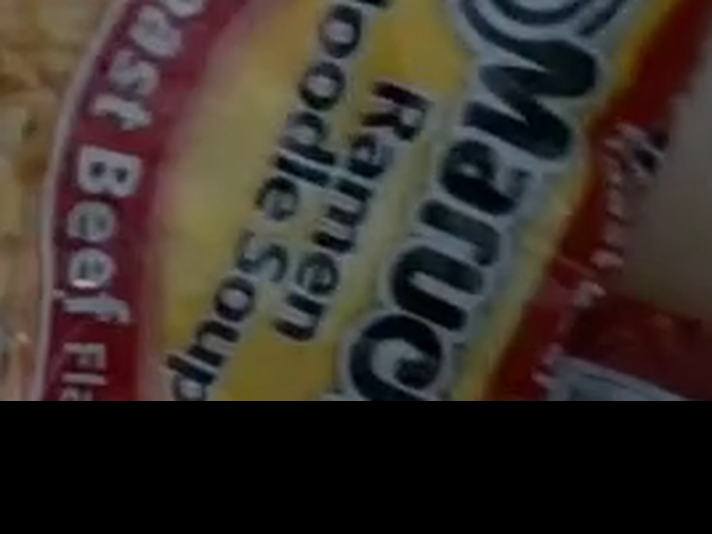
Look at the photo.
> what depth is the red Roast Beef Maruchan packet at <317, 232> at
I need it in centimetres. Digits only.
12.3
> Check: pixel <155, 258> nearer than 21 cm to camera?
yes
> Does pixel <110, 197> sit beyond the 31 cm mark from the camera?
no
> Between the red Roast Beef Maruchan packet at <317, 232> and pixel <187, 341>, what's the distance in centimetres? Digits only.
2.5
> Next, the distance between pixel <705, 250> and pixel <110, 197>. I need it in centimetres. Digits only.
10.1
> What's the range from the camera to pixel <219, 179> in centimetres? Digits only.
12.6
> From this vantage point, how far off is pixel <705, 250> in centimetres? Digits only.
16.0
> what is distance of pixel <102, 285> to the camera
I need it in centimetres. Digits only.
12.5
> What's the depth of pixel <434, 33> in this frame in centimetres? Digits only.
12.1
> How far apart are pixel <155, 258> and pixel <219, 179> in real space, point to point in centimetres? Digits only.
1.5
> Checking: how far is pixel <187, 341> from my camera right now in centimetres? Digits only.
12.3
